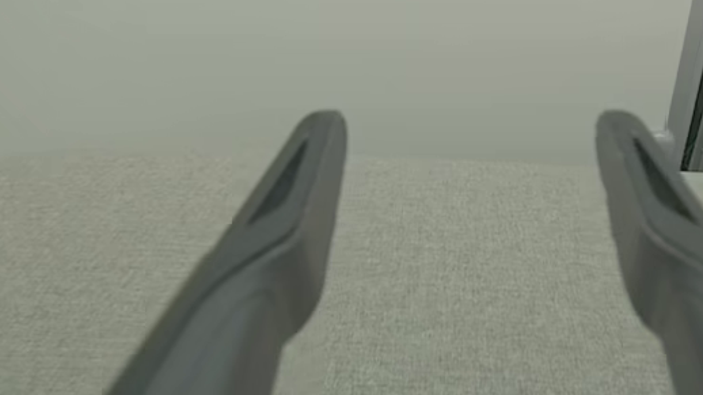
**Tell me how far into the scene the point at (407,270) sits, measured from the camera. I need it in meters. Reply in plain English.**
The point at (407,270) is at a depth of 0.335 m.

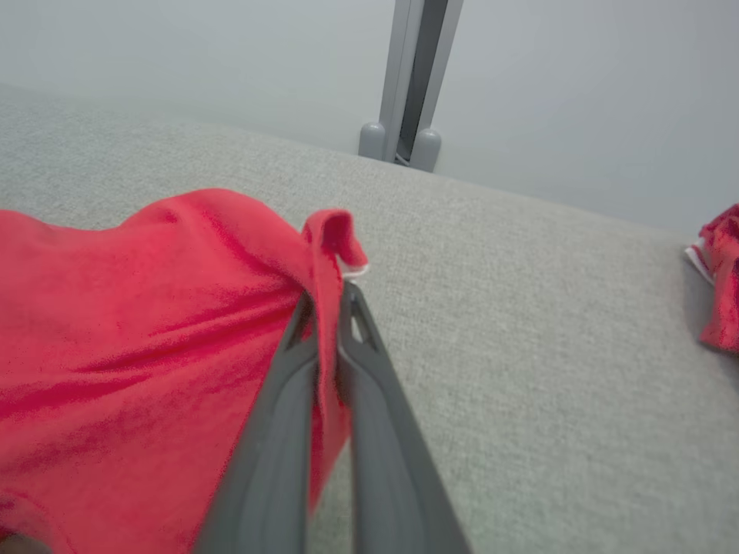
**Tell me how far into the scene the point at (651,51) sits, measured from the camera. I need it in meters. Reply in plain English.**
The point at (651,51) is at a depth of 0.476 m.

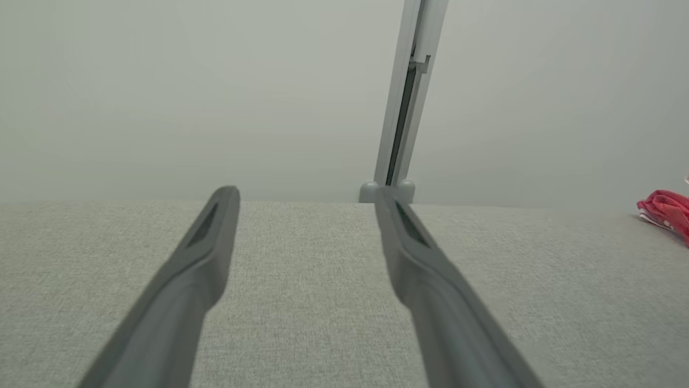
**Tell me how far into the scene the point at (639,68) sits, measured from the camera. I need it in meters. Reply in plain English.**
The point at (639,68) is at a depth of 0.788 m.

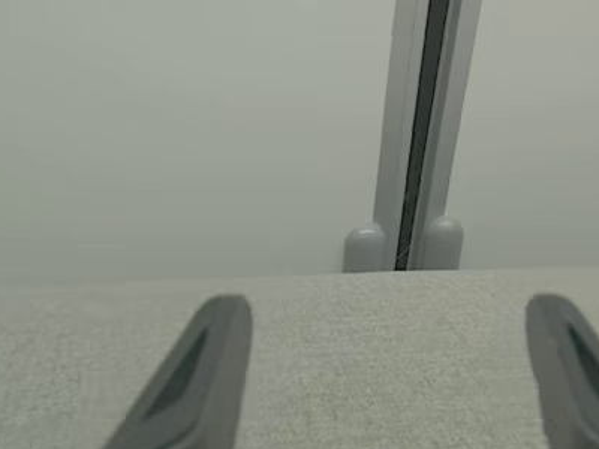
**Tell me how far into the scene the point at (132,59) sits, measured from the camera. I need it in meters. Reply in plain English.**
The point at (132,59) is at a depth of 0.634 m.

